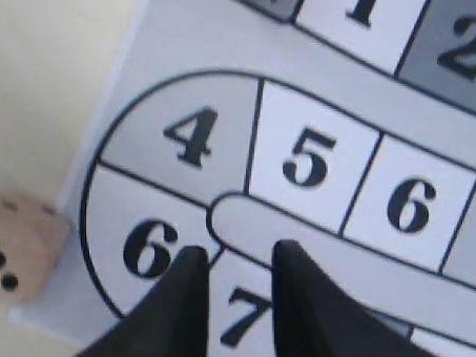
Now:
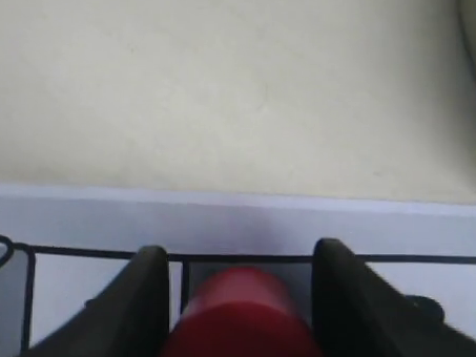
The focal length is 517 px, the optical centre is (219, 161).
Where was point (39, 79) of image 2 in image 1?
out of view
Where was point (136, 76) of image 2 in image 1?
out of view
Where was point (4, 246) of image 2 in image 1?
out of view
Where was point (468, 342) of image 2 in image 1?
on the gripper
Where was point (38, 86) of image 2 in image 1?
out of view
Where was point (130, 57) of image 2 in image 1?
out of view
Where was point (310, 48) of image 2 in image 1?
out of view
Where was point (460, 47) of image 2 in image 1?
out of view
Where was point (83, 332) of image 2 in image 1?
on the gripper
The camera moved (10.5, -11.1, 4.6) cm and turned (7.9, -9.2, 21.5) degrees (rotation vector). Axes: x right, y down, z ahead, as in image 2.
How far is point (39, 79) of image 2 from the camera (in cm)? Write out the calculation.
Match in image 1: out of view, so can't triangulate
Depth ~ 16.7 cm
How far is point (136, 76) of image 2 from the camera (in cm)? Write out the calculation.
Match in image 1: out of view, so can't triangulate
Depth ~ 16.7 cm
